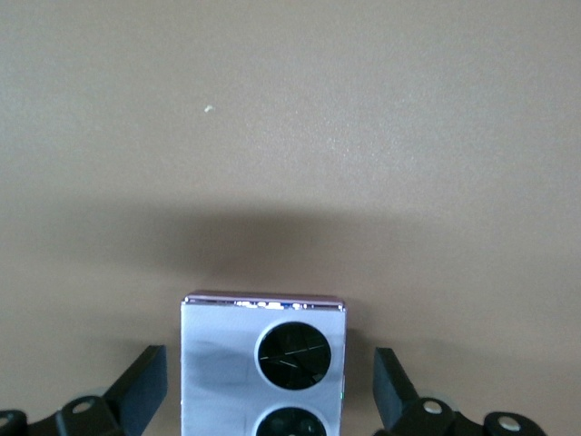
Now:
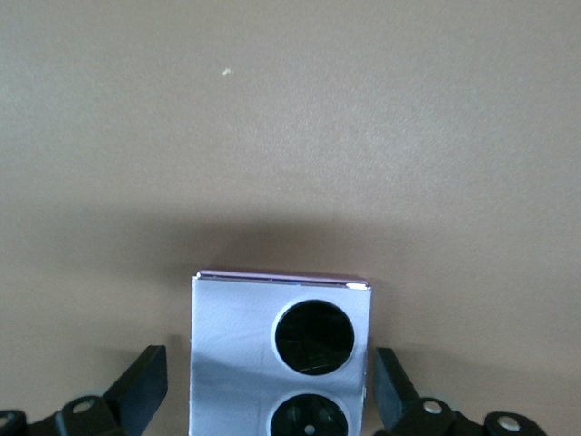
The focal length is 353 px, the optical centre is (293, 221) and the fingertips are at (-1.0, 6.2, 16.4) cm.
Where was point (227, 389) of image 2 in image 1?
[215, 403]
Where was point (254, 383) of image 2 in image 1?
[240, 398]
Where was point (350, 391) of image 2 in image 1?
[328, 403]
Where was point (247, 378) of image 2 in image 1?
[233, 393]
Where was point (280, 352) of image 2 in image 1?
[263, 370]
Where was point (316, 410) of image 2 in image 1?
[297, 421]
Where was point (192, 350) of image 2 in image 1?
[182, 367]
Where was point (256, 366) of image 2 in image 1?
[241, 382]
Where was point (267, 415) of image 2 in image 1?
[252, 426]
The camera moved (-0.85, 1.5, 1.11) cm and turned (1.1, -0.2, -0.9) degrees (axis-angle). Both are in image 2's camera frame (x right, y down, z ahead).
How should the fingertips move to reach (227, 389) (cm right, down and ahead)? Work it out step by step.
Match in image 1: (215, 403)
Lens distortion: small
With the camera's turn undone = (215, 403) rotated by (-1.1, 0.2, 0.9) degrees = (213, 410)
Shift in y = 410 − 389 = 21 px
Pixels from centre = 410 − 221 = 189 px
Depth = (focal length × move down − pixels from centre × move ahead) ÷ shift = (353 × 1.5 − 189 × 1.11) ÷ 21 = (529.5 − 209.79) ÷ 21 = 319.71 ÷ 21 = 15.2 cm
Right of the camera = (x − centre x) × depth ÷ focal length = (227 − 293) × 15.2 ÷ 353 = -2.8 cm
Down from the camera = (y − centre y) × depth ÷ focal length = (389 − 221) × 15.2 ÷ 353 = 7.2 cm
Offset = (right, down, depth) − fingertips = (-2.8, 7.2, 15.2) − (-1.0, 6.2, 16.4) = (-1.8, 1.0, -1.2) cm
Between the fingers? yes
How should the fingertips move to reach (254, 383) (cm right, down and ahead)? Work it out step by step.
Match in image 1: (240, 398)
Lens distortion: small
With the camera's turn undone = (240, 398) rotated by (-1.1, 0.2, 0.9) degrees = (238, 406)
Shift in y = 406 − 383 = 23 px
Pixels from centre = 406 − 221 = 185 px
Depth = (focal length × move down − pixels from centre × move ahead) ÷ shift = (353 × 1.5 − 185 × 1.11) ÷ 23 = (529.5 − 205.35) ÷ 23 = 324.15 ÷ 23 = 14.1 cm
Right of the camera = (x − centre x) × depth ÷ focal length = (254 − 293) × 14.1 ÷ 353 = -1.6 cm
Down from the camera = (y − centre y) × depth ÷ focal length = (383 − 221) × 14.1 ÷ 353 = 6.5 cm
Offset = (right, down, depth) − fingertips = (-1.6, 6.5, 14.1) − (-1.0, 6.2, 16.4) = (-0.6, 0.3, -2.3) cm
Between the fingers? yes
